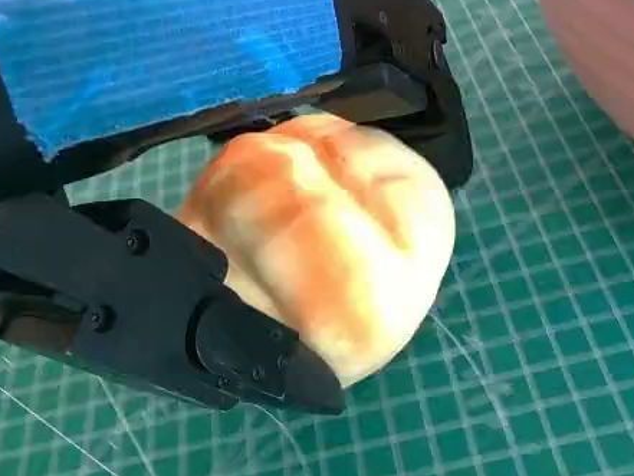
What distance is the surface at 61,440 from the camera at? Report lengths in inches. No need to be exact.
6 in
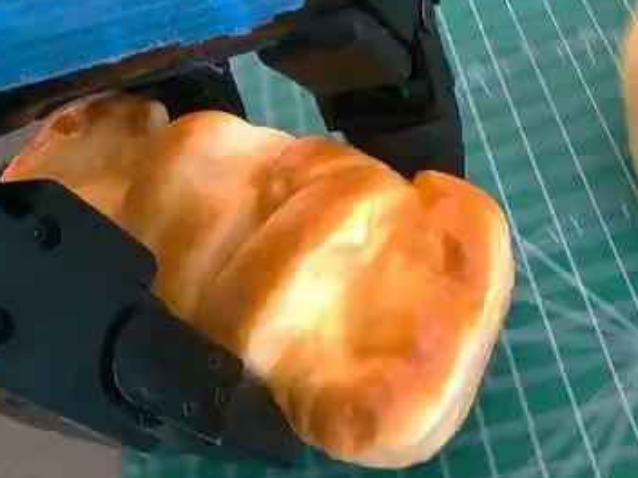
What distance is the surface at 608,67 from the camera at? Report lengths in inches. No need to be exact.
7 in
